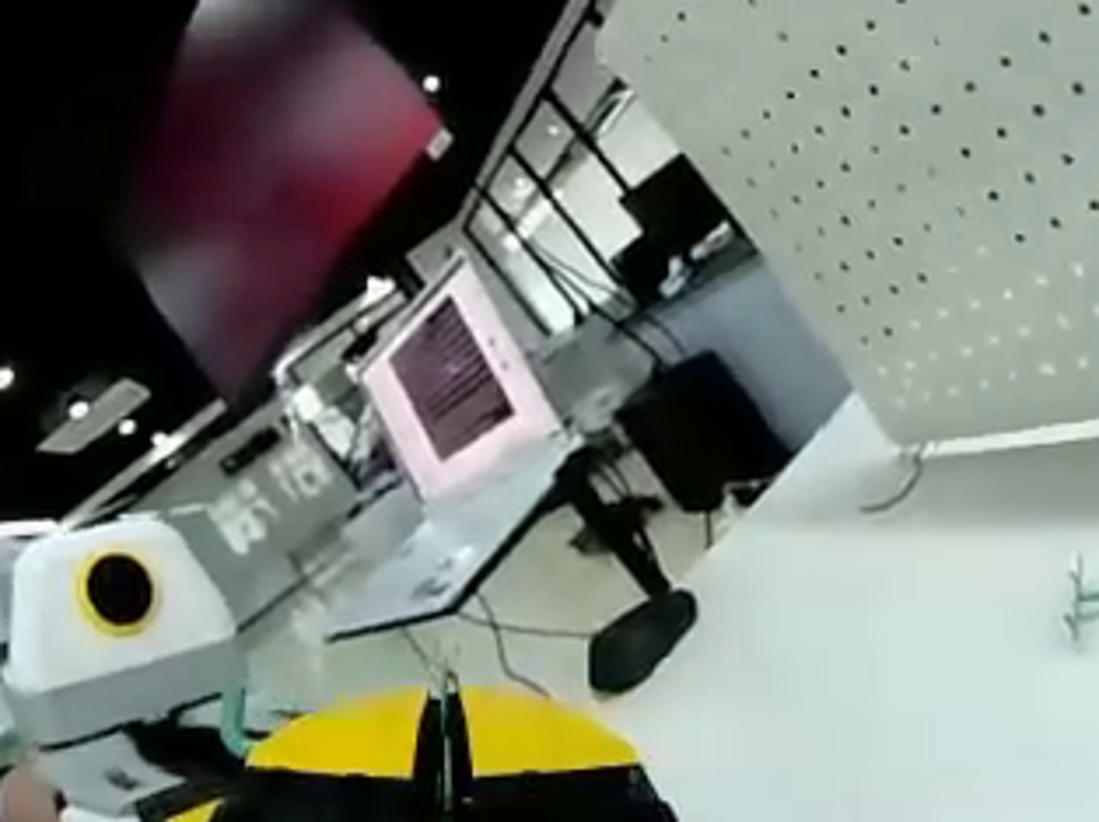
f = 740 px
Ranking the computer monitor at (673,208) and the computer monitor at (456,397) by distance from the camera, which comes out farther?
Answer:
The computer monitor at (673,208).
